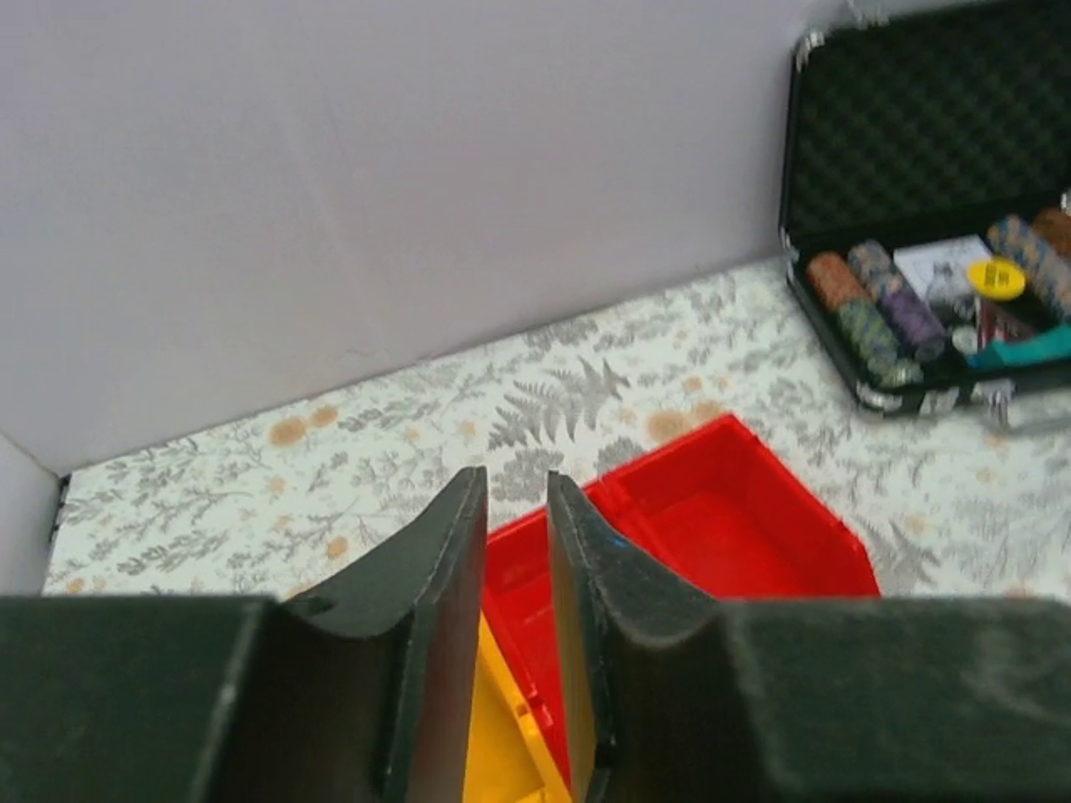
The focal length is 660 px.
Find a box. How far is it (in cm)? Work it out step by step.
Pixel: (927, 134)
Endpoints: (780, 212), (1040, 212)
Size in the image = 1040 - 780 = 260 px
Physical size ≈ 27.2 cm
Depth = focal length * physical size / size in the image = 660 * 27.2 / 260 = 69.0 cm
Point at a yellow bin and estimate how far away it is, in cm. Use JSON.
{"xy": [511, 768], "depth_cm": 44.0}
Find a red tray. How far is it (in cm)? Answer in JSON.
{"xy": [708, 502], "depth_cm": 55.3}
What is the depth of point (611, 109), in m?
0.580
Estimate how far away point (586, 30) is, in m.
0.528
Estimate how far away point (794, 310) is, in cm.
68.8
